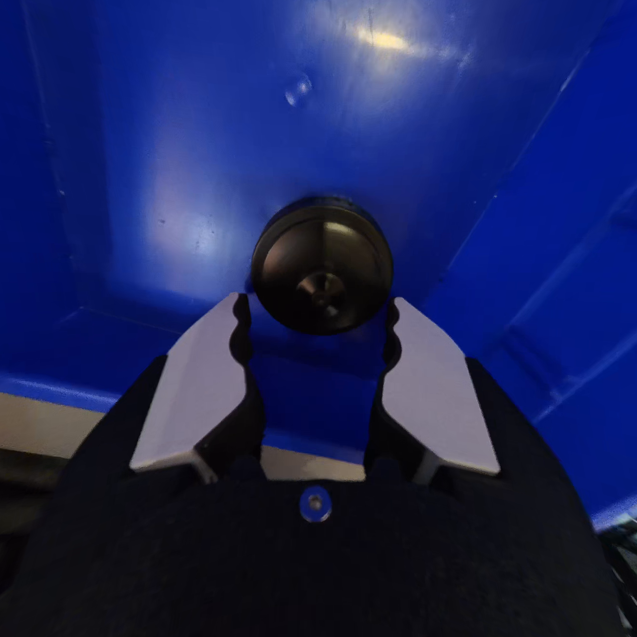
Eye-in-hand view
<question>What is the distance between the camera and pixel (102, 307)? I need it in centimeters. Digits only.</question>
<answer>15.2</answer>
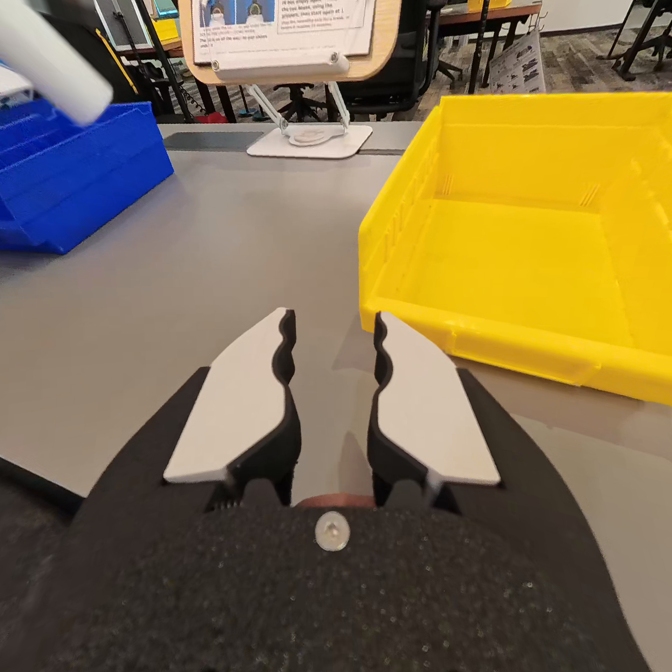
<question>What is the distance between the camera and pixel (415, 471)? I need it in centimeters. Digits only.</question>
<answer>6.5</answer>
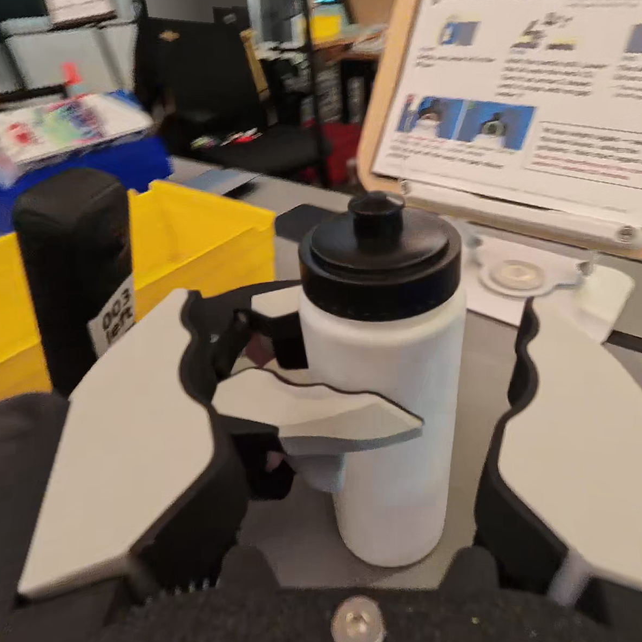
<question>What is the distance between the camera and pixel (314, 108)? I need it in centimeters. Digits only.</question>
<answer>113.1</answer>
